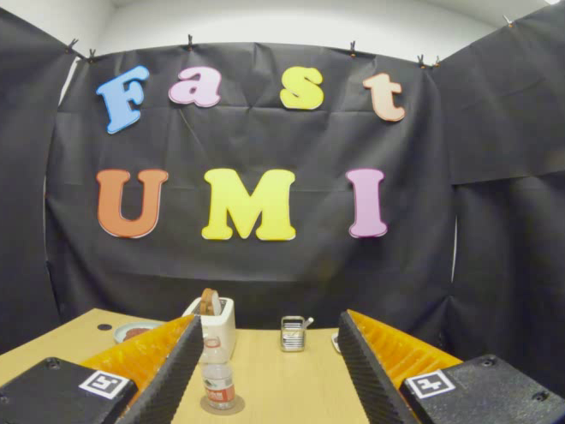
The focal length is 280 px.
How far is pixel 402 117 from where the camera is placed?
3.629 ft

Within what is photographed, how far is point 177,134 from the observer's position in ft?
3.454

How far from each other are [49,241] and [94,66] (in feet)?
3.591

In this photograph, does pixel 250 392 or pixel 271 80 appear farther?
pixel 271 80

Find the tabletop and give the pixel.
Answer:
[280,422]

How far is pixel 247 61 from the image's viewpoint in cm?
112.3

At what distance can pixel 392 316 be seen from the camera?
0.997 metres

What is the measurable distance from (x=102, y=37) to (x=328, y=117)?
176.3 cm

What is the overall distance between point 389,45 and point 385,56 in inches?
9.48

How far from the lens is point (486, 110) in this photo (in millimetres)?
846

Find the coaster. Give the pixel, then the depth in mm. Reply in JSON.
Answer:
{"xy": [235, 408], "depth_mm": 444}

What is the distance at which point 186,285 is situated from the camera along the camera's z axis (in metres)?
0.966

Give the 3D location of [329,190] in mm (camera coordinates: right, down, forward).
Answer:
(175, -92, 1041)

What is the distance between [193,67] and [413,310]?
1574mm

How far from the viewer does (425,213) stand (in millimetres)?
1046

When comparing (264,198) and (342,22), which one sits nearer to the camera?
(264,198)

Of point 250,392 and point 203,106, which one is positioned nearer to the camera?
point 250,392

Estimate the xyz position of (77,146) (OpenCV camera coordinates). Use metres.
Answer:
(-0.949, -0.347, 1.019)

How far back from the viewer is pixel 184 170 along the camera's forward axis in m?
1.034
